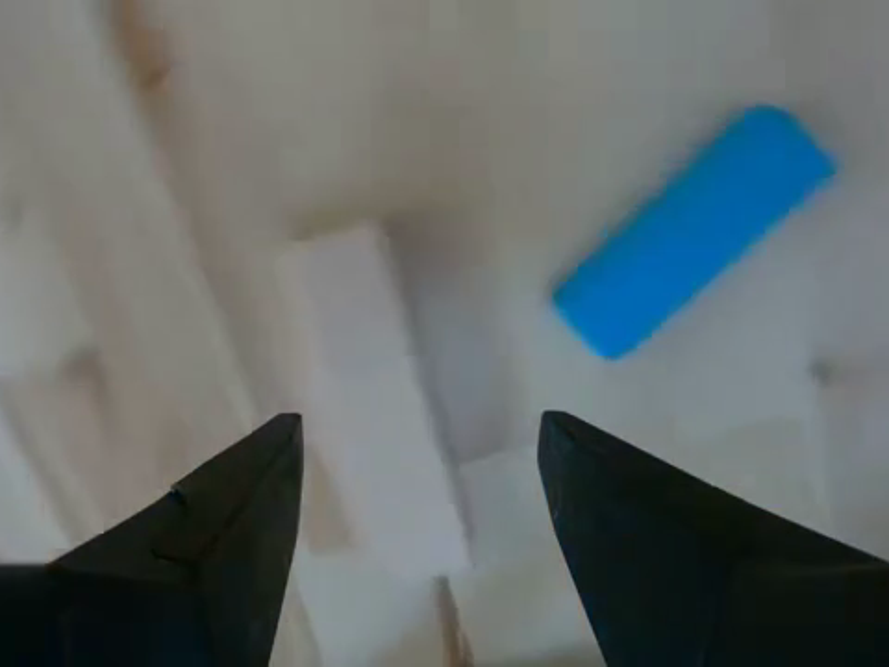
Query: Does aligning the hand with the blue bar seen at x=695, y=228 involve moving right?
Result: yes
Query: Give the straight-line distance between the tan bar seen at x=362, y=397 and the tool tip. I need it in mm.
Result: about 91 mm
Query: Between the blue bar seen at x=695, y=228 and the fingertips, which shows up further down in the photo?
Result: the fingertips
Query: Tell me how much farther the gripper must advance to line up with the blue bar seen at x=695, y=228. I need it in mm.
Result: about 69 mm
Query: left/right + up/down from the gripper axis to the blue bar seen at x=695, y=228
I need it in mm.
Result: right 78 mm and up 28 mm
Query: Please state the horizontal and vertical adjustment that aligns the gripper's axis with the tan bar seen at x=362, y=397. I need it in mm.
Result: left 15 mm and down 31 mm
